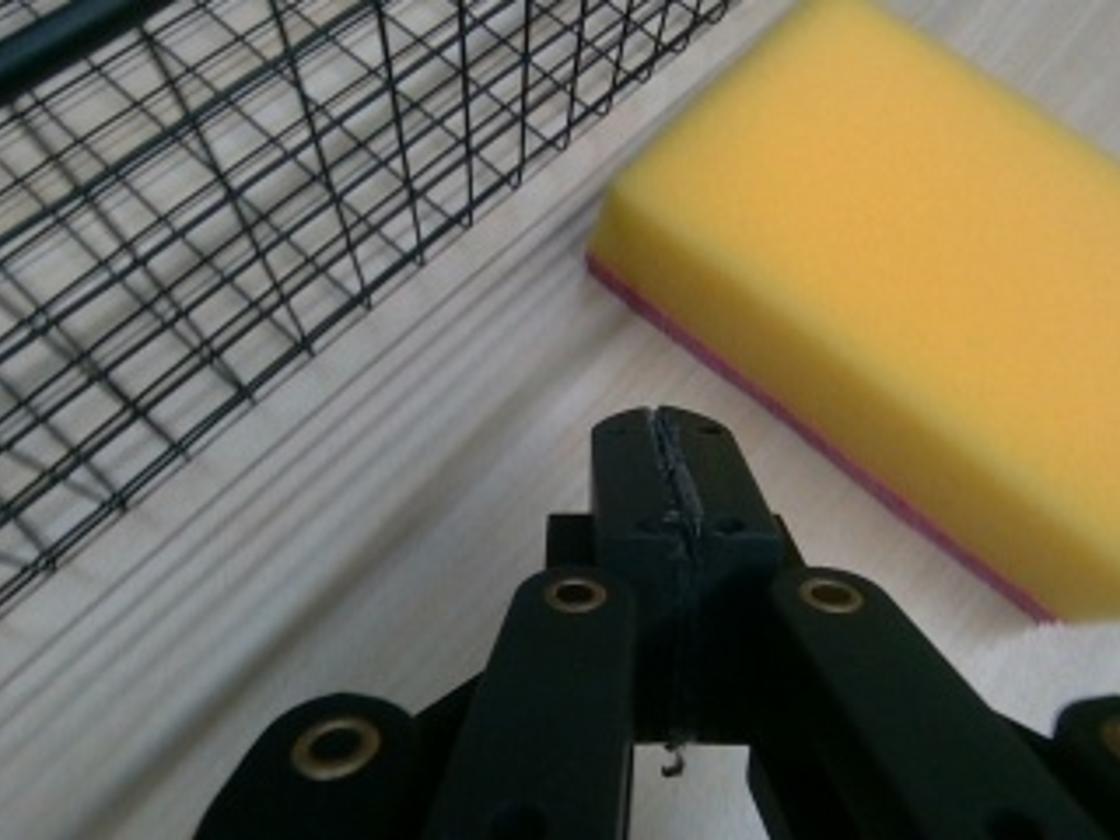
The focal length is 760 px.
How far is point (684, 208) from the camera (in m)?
0.12
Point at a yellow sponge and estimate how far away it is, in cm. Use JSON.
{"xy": [1016, 334], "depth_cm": 12.2}
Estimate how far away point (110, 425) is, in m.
0.13
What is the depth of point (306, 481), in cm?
13.3
